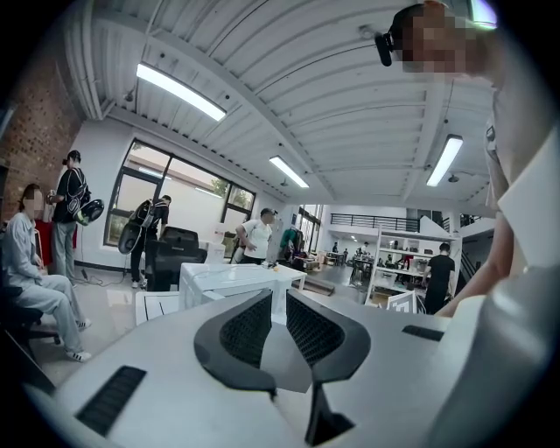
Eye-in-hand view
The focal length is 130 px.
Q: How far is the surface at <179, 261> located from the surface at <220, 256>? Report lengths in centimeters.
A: 204 centimetres
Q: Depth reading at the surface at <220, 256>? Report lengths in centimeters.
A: 291 centimetres
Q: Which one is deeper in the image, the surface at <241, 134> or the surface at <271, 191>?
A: the surface at <271, 191>
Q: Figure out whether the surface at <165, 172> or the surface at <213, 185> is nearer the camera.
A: the surface at <165, 172>
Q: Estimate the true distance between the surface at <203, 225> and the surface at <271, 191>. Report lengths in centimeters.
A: 241 centimetres
